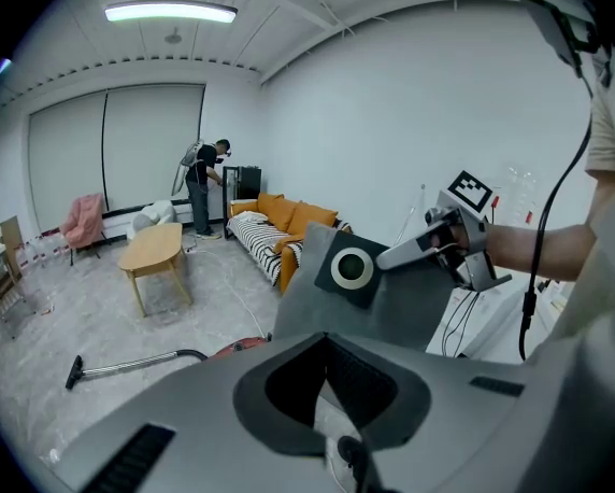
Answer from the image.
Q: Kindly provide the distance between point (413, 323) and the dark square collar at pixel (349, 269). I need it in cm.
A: Somewhere around 11.0 cm.
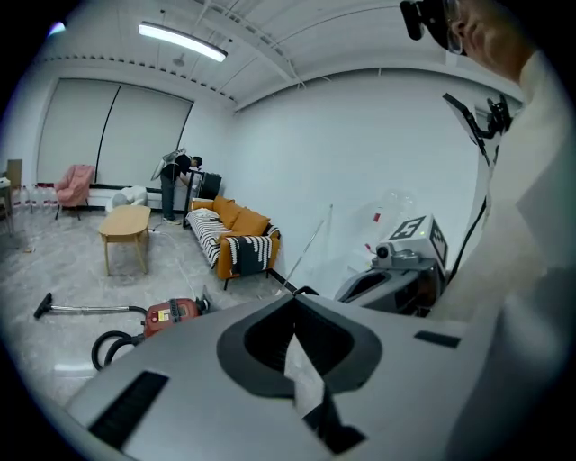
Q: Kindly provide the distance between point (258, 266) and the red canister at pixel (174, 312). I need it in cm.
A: Somewhere around 95.4 cm.
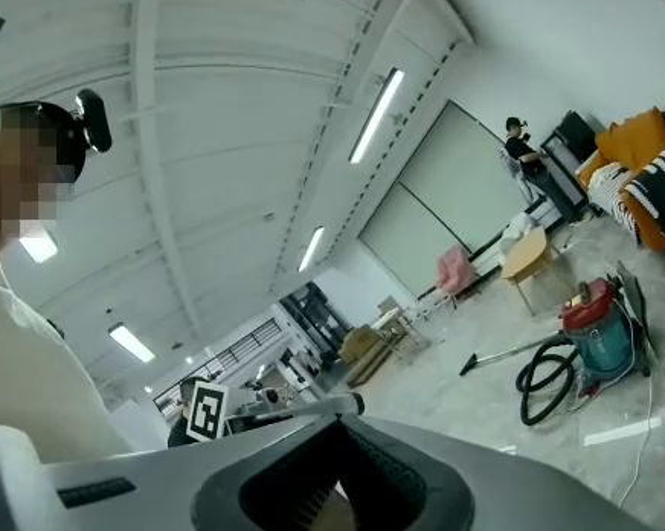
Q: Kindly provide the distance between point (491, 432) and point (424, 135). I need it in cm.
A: Somewhere around 429.3 cm.
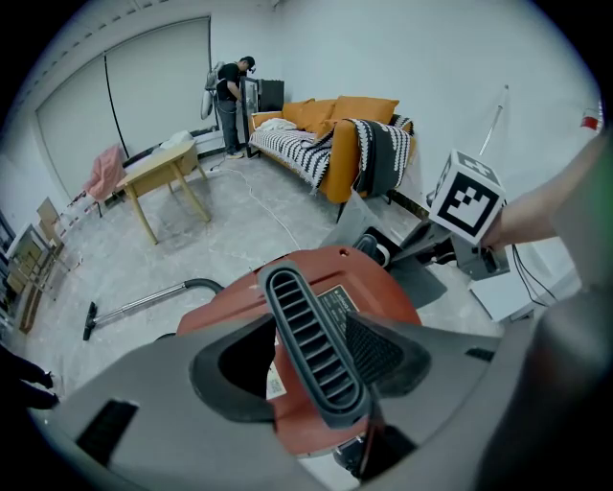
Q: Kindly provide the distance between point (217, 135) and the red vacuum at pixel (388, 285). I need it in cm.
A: Somewhere around 305.0 cm.
